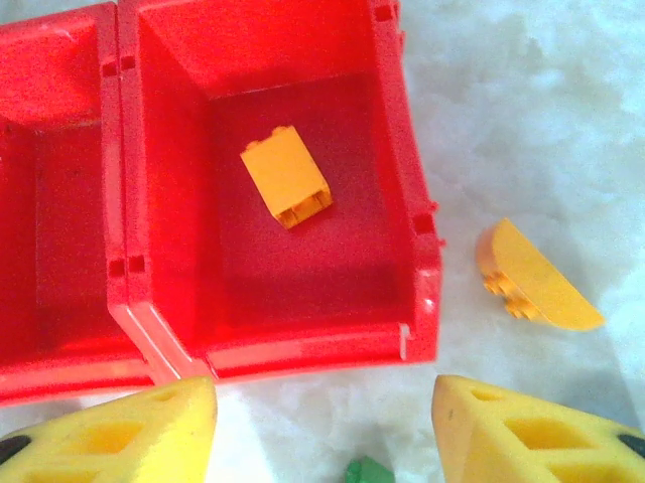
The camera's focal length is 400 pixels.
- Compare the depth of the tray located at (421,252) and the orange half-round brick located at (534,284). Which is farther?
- The orange half-round brick.
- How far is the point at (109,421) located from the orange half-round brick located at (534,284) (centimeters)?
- Around 17.7 cm.
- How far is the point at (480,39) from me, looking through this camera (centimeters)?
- Around 23.5 cm.
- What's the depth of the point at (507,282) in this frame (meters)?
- Around 0.187 m.
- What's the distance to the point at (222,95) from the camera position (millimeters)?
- Around 243 mm.
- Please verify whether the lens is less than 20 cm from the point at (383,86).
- Yes.
